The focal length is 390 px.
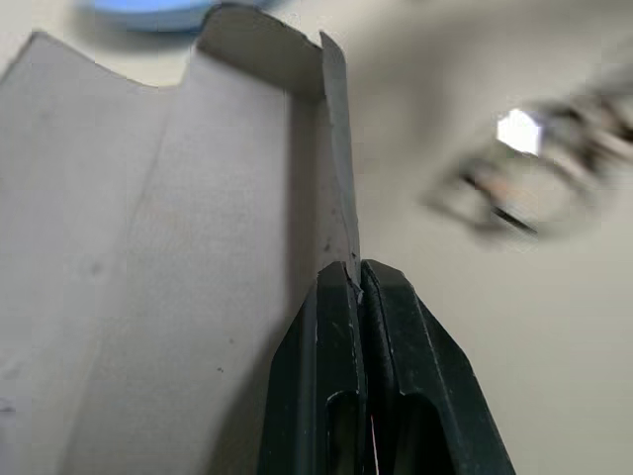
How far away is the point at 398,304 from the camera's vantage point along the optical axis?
71mm

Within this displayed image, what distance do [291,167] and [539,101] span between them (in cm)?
13.0

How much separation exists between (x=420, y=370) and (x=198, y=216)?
0.274ft

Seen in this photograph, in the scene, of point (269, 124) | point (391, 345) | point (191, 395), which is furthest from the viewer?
point (269, 124)

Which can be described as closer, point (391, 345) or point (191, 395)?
point (391, 345)

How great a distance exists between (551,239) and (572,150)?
0.048 m

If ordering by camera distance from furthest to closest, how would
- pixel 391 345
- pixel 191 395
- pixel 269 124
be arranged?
1. pixel 269 124
2. pixel 191 395
3. pixel 391 345

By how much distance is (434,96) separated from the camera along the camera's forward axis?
19.4 centimetres

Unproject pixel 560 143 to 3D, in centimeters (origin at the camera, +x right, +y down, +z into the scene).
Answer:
(10.8, -4.2, 17.0)

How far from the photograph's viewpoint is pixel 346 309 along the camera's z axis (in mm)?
70

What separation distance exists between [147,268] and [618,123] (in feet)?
0.661

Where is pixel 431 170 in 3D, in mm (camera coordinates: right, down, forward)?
(51, -30, 171)

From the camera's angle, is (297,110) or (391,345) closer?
(391,345)

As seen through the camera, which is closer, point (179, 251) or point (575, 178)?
point (179, 251)

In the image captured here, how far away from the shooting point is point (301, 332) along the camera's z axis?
6.7cm

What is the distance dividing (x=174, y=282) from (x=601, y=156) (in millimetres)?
177

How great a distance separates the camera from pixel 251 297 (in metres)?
0.106

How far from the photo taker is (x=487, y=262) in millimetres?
148

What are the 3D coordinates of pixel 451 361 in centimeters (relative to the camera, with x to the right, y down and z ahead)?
(2.2, 2.0, 6.4)

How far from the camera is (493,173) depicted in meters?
0.167

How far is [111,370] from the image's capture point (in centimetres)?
9.3

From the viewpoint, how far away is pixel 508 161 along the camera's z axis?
0.555 ft

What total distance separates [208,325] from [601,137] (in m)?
0.181
